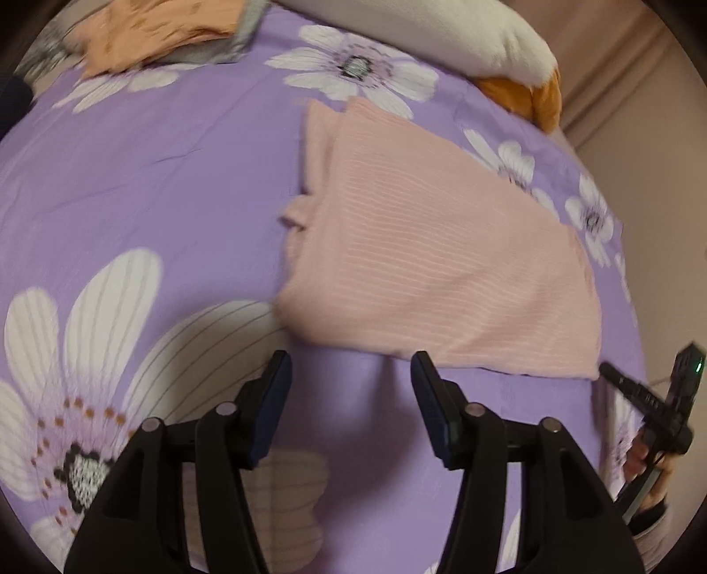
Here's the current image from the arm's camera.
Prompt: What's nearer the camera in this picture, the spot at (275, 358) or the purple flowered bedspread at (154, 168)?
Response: The spot at (275, 358).

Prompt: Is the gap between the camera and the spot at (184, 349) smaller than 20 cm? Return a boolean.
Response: True

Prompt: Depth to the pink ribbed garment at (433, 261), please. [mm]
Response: 181 mm.

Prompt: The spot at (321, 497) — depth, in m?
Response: 0.100 m.

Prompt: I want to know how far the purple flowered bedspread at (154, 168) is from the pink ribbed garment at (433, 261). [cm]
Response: 21.1 cm.

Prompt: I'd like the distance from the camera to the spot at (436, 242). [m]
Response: 0.187 m.

